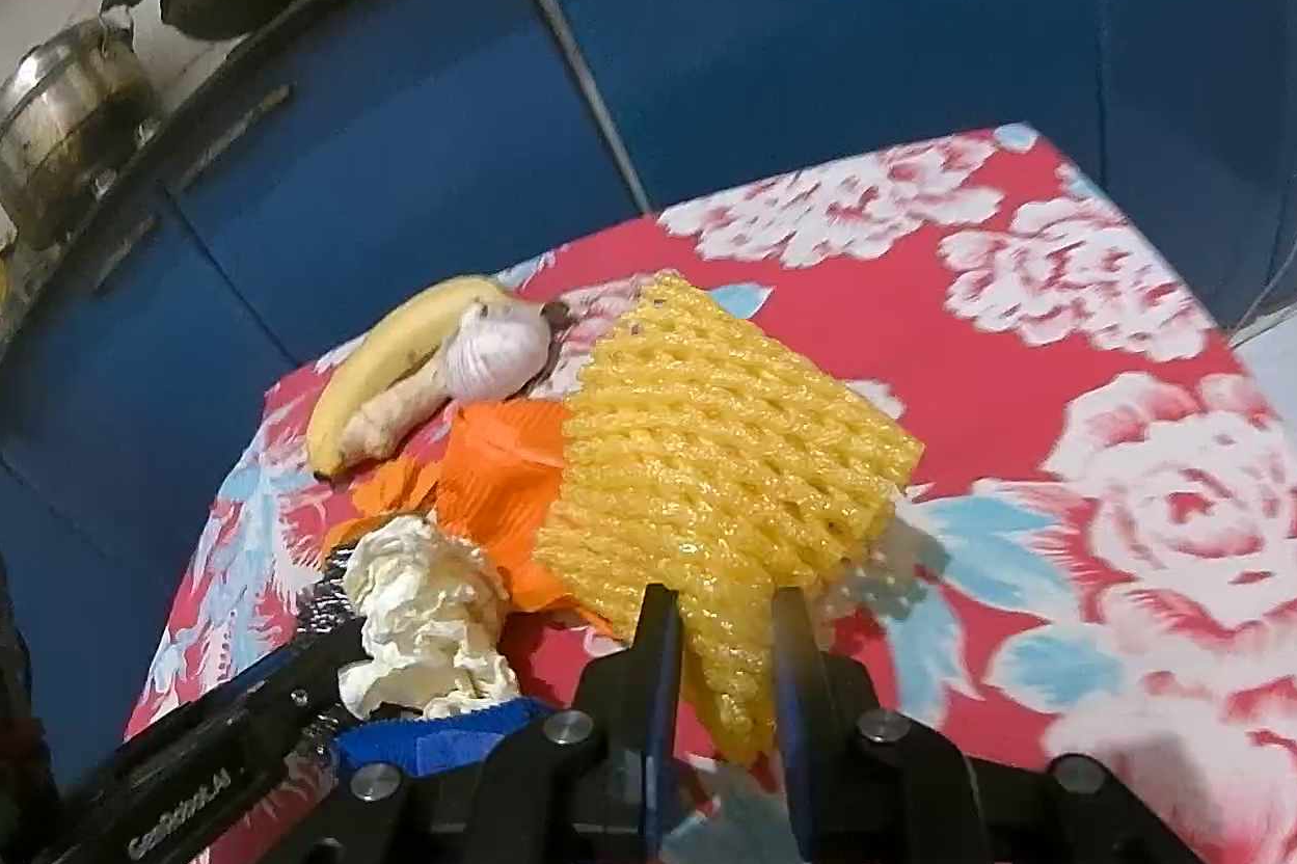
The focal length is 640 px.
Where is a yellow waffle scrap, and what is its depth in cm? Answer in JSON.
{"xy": [726, 473], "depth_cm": 13.0}
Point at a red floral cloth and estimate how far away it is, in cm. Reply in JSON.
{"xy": [1141, 590], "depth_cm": 13.5}
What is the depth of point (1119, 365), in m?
0.18
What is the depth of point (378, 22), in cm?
35.0
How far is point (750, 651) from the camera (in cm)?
11.5
